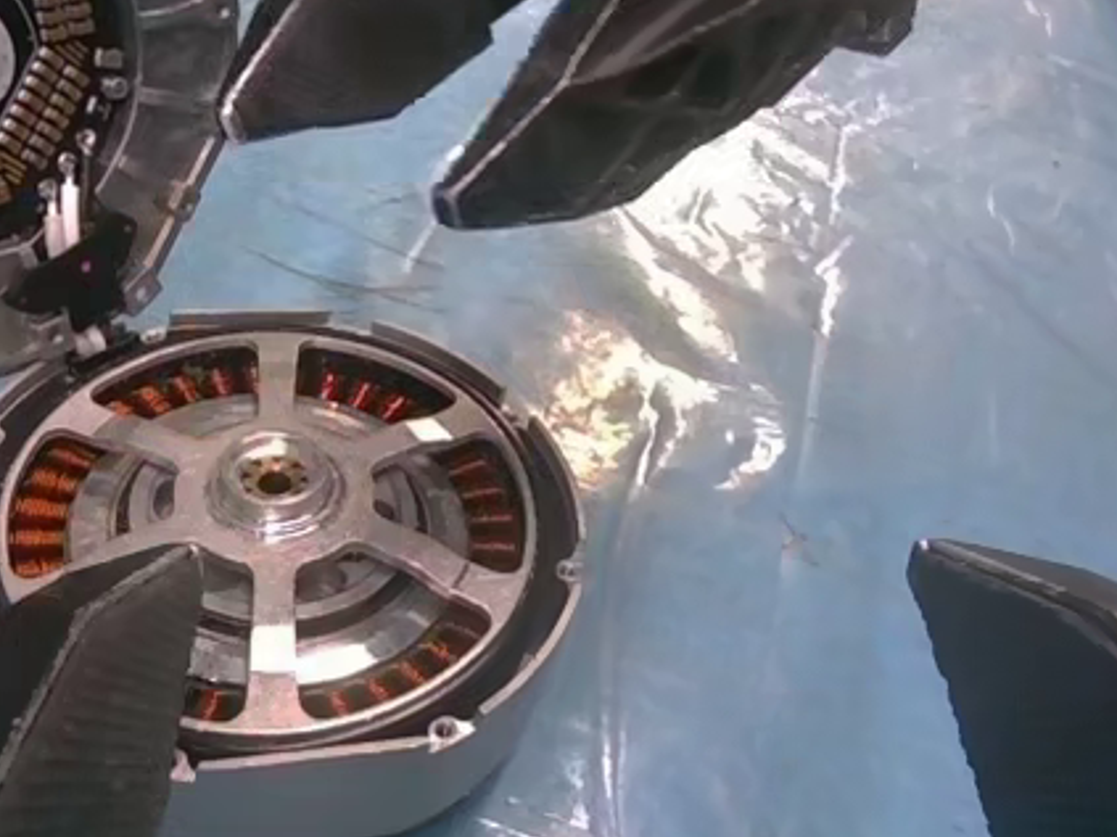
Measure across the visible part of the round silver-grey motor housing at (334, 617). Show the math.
True span ≈ 9.1 cm
Endpoints: (93, 360), (485, 778)
Apparent span = sqrt((485 - 93)^2 + (778 - 360)^2) = 573 px
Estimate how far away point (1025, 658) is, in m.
0.082
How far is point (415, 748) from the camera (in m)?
0.130
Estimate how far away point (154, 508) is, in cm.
15.4
